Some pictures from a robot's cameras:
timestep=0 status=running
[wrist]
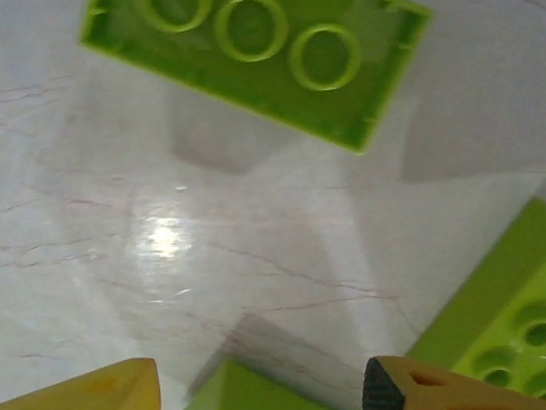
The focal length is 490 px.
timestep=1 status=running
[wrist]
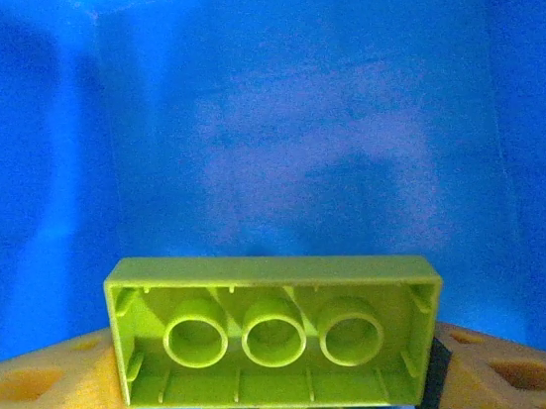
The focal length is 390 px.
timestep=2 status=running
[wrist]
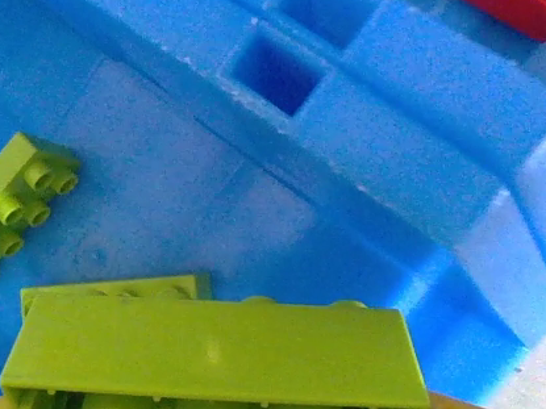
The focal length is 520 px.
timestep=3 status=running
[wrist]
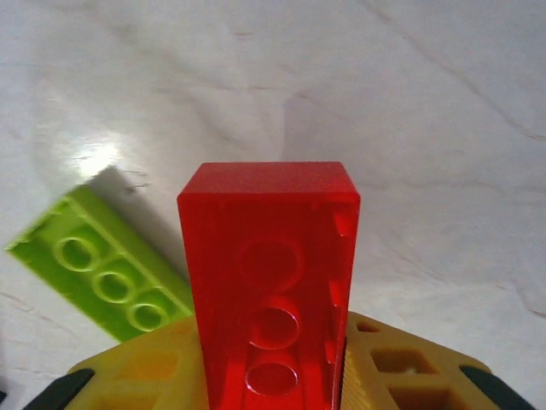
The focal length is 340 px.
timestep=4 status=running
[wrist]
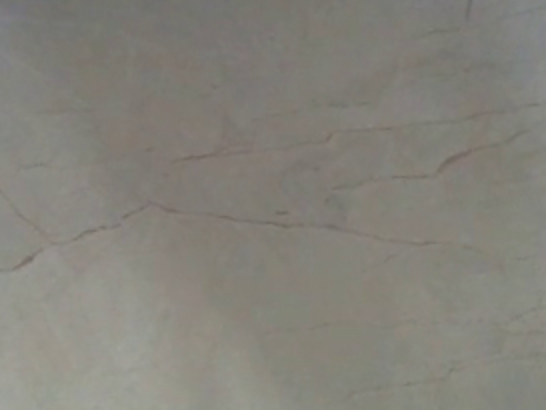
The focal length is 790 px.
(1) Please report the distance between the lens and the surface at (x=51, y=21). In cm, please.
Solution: 25.6 centimeters.
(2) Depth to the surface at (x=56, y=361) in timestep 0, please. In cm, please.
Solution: 15.4 centimeters.
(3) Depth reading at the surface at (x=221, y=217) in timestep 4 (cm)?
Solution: 25.4 centimeters.
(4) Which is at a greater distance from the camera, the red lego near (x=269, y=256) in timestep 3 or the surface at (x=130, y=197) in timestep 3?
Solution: The surface at (x=130, y=197) in timestep 3.
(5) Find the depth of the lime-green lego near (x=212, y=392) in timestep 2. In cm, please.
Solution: 7.4 centimeters.
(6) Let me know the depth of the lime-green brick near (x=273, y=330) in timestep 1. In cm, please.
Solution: 8.3 centimeters.
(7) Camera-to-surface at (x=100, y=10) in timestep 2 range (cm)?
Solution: 7.8 centimeters.
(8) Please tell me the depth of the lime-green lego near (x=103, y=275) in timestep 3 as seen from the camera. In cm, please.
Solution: 11.0 centimeters.
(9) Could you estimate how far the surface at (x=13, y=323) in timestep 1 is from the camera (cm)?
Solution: 10.2 centimeters.
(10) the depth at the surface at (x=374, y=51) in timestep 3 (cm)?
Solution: 9.3 centimeters.
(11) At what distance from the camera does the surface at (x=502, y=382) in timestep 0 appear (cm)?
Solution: 12.6 centimeters.
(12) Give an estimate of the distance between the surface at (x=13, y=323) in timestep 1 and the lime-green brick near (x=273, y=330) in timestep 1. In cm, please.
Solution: 7.2 centimeters.
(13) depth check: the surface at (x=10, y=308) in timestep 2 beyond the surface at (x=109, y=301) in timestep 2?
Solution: Yep.
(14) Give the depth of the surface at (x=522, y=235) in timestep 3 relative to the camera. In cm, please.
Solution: 11.5 centimeters.
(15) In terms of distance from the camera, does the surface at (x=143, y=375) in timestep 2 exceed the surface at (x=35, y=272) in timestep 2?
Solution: Nope.
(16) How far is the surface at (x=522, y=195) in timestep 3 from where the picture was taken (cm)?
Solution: 10.9 centimeters.
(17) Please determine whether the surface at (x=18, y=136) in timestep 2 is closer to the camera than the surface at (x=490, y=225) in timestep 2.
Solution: Nope.
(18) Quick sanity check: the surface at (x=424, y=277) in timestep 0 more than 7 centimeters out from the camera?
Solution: Yep.
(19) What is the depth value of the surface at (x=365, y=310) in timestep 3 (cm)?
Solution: 12.9 centimeters.
